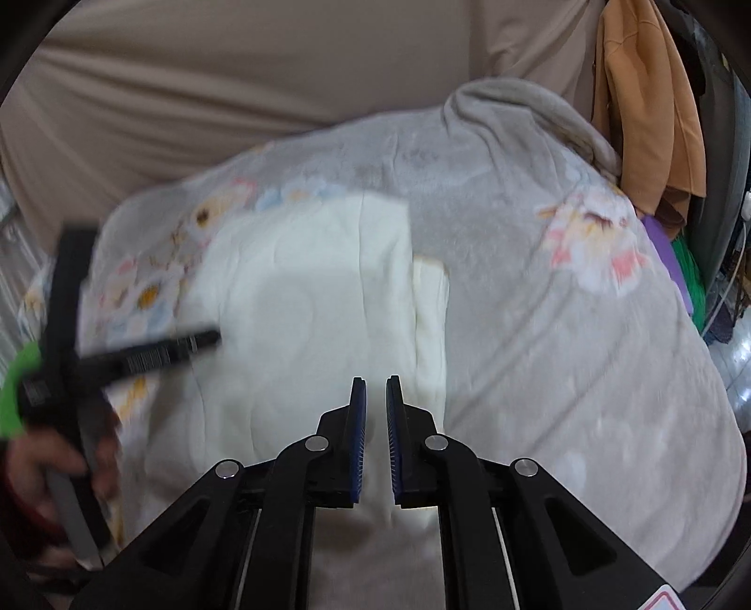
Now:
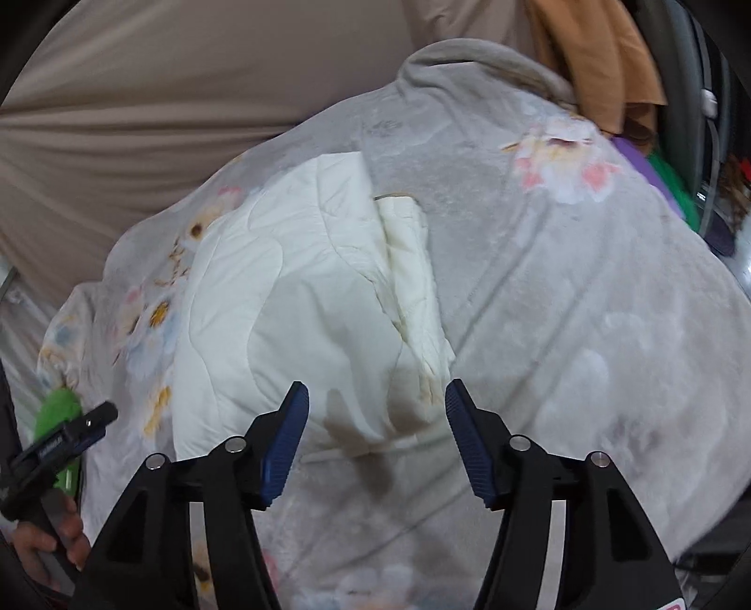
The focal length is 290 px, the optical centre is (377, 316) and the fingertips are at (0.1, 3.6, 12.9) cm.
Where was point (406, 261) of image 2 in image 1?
[421, 345]
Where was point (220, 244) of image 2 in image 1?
[240, 265]
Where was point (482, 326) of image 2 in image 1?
[478, 411]
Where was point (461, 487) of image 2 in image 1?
[421, 563]
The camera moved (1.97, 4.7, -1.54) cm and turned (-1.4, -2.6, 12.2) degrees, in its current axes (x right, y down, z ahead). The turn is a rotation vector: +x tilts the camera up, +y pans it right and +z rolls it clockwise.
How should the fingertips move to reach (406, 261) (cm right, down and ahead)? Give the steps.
Same point in image 1: (421, 345)
Lens distortion: small
With the camera's turn undone = (421, 345) rotated by (1.4, 2.6, -12.2) degrees = (439, 327)
Parallax in y = 327 - 261 = 66 px
Pixels from centre = 327 - 316 = 11 px
Depth = (focal length * move down - pixels from centre * move ahead) / parallax = (290 * 4.7 - 11 * (-1.54)) / 66 = (1363 - (-16.94)) / 66 = 1379.94 / 66 = 20.9 cm
Right of the camera = (x - centre x) * depth / focal length = (406 - 377) * 20.9 / 290 = 2.1 cm
Down from the camera = (y - centre y) * depth / focal length = (261 - 316) * 20.9 / 290 = -4.0 cm
From the fingertips = (right, down, depth) - fingertips = (2.1, -4.0, 20.9) - (0.1, 3.6, 12.9) = (2.0, -7.6, 8.0) cm
Would the fingertips close on that exact spot? no
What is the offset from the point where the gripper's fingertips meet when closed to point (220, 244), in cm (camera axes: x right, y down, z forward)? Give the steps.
Same point in image 1: (240, 265)
Lens distortion: too large to triangulate
Depth by eye ~ 23.9 cm
Right of the camera ~ -14.8 cm
Down from the camera ~ -6.8 cm
From the fingertips = (right, down, depth) - fingertips = (-14.8, -6.8, 23.9) - (0.1, 3.6, 12.9) = (-14.9, -10.4, 11.0) cm
Would the fingertips close on that exact spot? no
